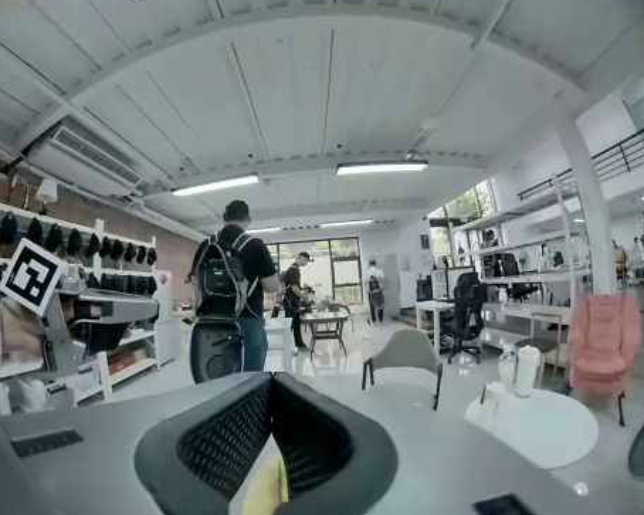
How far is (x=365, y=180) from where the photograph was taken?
380.6 cm

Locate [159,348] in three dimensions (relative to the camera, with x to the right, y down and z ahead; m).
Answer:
(-2.421, 1.402, 2.511)

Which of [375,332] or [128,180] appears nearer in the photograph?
[128,180]

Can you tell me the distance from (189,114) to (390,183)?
3.473 metres

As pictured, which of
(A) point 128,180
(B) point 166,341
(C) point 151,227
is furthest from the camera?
(C) point 151,227

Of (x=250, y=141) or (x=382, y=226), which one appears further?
(x=382, y=226)

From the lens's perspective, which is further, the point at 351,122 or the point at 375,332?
the point at 375,332

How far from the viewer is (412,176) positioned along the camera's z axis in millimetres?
3733

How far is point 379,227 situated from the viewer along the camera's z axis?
5369 mm

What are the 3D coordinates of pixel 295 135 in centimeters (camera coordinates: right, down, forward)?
(-26.4, -145.6, 238.6)

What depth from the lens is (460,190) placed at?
13.780 ft

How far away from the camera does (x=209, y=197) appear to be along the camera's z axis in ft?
11.791

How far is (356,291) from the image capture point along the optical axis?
16.771 feet

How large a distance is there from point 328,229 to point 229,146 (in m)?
3.132

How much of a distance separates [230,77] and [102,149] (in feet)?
5.570

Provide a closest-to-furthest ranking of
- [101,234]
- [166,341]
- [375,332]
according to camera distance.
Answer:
[101,234]
[166,341]
[375,332]

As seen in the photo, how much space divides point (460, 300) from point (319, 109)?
2.713m

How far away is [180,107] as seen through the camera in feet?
5.060

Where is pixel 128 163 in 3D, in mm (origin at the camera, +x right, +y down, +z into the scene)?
(-2454, -1302, 1992)

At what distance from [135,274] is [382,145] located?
3735mm

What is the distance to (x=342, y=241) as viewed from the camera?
16.956 ft

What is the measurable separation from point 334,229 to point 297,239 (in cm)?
89.9

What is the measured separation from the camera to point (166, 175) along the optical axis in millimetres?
2564
